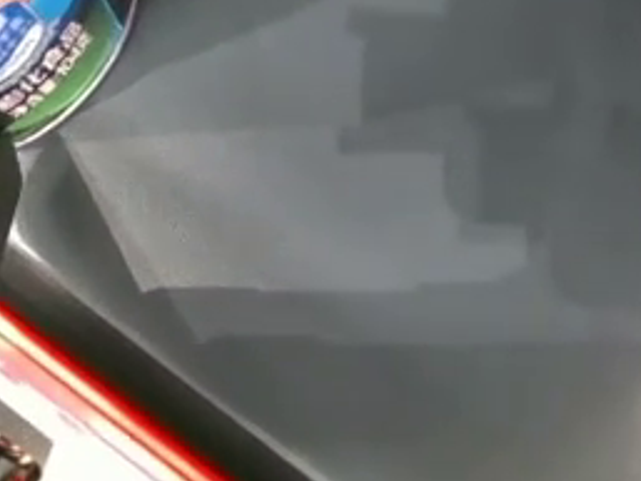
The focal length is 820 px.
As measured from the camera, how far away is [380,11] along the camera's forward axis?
5.51 inches

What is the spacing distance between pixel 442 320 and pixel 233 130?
0.155 feet

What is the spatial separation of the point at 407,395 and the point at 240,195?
43 mm

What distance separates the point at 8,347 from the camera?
5.38 inches

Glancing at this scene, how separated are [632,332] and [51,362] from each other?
3.86 inches

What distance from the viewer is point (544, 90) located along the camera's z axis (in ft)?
0.470

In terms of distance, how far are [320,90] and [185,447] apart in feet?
0.208

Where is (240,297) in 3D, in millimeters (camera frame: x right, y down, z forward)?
(-13, 10, 136)

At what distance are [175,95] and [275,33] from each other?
0.065ft

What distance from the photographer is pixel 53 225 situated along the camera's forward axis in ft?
0.435

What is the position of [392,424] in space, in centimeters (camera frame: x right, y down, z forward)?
(1.2, 3.0, 13.8)

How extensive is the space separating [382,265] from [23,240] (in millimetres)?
59

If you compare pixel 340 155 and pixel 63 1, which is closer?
pixel 63 1

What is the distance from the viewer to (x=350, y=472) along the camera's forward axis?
13.7 cm

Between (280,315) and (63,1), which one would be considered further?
(280,315)

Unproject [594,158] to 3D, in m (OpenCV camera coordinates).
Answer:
(0.047, -0.014, 0.144)

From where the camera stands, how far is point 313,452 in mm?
137

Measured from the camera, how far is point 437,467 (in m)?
0.139

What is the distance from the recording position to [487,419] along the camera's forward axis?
0.460 feet

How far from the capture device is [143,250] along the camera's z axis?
0.134 metres

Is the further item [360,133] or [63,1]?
[360,133]
